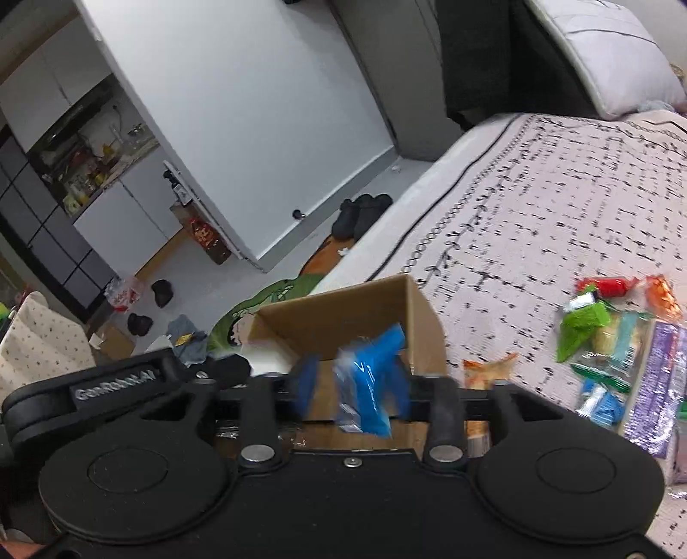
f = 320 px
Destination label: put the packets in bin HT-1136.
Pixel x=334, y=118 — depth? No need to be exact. 1.30 metres
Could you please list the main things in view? In view are a black gripper, a cardboard box, colourful packets, a bed with a patterned cover, a pillow, footwear and kitchen cabinets.
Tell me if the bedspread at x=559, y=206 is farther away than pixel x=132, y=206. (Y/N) N
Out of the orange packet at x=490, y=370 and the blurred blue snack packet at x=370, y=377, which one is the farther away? the orange packet
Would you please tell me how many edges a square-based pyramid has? Eight edges
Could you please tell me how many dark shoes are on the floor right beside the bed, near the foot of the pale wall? Two dark shoes
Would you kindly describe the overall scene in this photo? This is an indoor room seen at a tilt, with a bed on the right and a kitchen area in the background on the left. Small colourful packets lie on the bed near an open container. A black gripper fills the lower part of the view.
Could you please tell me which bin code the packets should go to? HT-1136
